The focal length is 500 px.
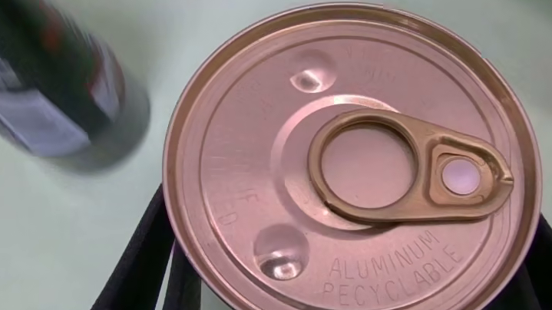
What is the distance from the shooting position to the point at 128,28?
222 millimetres

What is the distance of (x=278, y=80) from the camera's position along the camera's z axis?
0.099 meters

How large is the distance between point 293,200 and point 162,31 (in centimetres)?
15.2

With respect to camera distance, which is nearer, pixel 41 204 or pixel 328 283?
pixel 328 283

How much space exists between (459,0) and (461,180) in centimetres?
13.9

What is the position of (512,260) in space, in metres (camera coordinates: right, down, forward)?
(0.042, 0.019, 0.085)

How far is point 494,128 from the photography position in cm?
9.4

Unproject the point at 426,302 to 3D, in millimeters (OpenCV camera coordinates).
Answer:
(26, 25, 82)

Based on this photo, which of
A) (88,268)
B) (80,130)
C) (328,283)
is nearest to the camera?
(328,283)

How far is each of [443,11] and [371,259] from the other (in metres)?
0.150

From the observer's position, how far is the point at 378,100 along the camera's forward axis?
97mm

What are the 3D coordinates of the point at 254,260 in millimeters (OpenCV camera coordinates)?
(-4, 18, 86)

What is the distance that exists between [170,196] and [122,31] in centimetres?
15.2

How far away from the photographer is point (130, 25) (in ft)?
0.728

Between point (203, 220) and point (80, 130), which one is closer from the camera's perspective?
point (203, 220)

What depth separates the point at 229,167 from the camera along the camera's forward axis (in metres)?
0.092

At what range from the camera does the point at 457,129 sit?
9.5cm

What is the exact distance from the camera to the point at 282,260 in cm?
8.6

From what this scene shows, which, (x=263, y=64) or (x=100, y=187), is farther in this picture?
(x=100, y=187)

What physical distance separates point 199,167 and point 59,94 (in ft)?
0.240

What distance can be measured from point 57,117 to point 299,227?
0.320 ft

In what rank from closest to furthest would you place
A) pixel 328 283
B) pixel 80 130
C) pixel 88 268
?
pixel 328 283
pixel 80 130
pixel 88 268

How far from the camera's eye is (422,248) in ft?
0.282
